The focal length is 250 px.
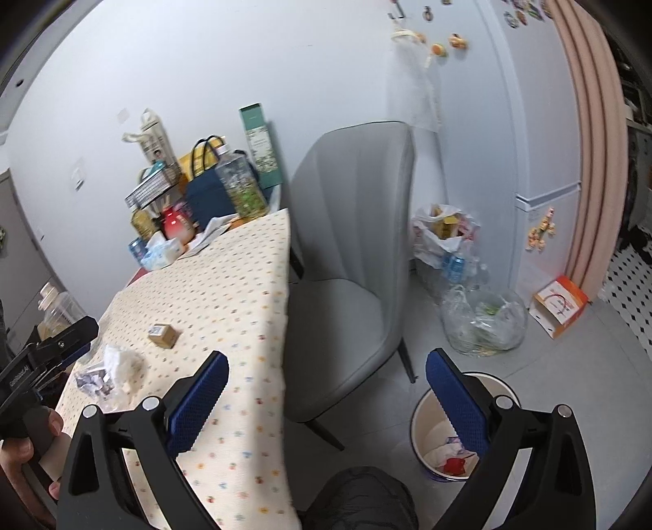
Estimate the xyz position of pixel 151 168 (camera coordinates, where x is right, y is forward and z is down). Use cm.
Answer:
(-74.8, 80.2, -47.4)

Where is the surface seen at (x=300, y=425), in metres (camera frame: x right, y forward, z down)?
(-0.103, 0.888, 0.590)

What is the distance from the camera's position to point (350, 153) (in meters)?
0.603

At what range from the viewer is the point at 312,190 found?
720mm

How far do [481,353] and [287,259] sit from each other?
85.1 cm

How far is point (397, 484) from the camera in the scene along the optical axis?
31.2 centimetres

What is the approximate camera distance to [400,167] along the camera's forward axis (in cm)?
41.1

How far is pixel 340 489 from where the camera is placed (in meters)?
0.295

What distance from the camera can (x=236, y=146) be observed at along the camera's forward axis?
89.3 cm

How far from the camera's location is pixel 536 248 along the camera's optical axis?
2.233ft

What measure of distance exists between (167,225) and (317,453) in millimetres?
977

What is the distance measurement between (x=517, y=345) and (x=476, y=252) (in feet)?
1.484

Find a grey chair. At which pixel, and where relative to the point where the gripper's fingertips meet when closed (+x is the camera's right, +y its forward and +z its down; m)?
(359, 244), offset (0.091, 0.562, -0.134)

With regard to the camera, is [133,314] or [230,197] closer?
[133,314]

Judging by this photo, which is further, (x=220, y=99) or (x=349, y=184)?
(x=220, y=99)

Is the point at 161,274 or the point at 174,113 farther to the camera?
the point at 174,113

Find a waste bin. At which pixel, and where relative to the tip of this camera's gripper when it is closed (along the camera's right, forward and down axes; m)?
(427, 423), offset (0.255, 0.390, 0.327)

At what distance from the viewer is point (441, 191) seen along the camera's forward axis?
1.084 metres

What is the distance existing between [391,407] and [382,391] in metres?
0.081
